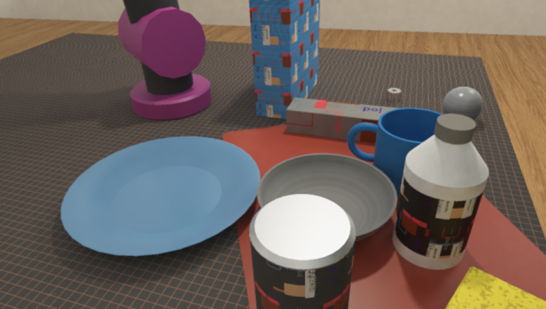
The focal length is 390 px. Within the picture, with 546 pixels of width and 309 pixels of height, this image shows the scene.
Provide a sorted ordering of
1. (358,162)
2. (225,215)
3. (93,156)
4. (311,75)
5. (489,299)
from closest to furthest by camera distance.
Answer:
(489,299), (225,215), (358,162), (93,156), (311,75)

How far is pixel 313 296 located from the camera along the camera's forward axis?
0.257m

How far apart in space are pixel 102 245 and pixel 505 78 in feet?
8.814

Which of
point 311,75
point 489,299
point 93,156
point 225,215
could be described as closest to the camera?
point 489,299

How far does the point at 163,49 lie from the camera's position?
604mm

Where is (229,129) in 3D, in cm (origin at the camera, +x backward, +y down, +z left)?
(-62.4, -4.0, 6.9)

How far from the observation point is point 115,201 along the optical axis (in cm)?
47.2

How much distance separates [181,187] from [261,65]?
237 mm

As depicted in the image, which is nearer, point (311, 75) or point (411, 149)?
point (411, 149)

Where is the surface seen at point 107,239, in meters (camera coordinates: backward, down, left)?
(-0.403, 0.087, 0.170)

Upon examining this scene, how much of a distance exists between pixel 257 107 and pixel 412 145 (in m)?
0.298

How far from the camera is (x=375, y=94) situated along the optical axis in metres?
0.719

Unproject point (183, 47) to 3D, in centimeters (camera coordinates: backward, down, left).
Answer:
(-62.2, -17.0, 14.2)

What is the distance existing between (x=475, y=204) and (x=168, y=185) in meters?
0.346

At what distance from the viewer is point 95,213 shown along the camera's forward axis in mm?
446

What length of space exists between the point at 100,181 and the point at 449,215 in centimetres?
40.1

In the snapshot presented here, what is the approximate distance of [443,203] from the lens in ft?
1.082

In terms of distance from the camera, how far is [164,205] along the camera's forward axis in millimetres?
463

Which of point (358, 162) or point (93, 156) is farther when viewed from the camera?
point (93, 156)

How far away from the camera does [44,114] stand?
698mm

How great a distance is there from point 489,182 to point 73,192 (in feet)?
1.653

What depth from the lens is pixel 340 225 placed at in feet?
0.882

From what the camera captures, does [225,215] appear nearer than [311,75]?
Yes
